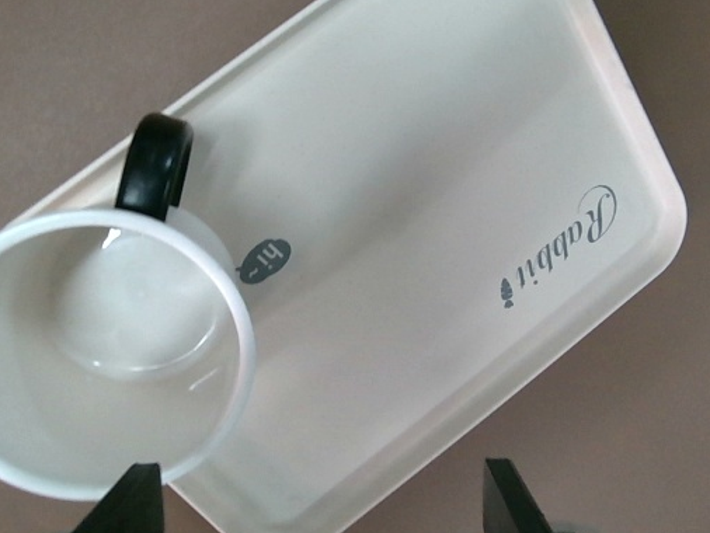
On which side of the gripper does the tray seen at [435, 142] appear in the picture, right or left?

Right.

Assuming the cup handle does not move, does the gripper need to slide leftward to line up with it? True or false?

True.

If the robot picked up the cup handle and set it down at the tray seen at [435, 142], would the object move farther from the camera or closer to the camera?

Farther.

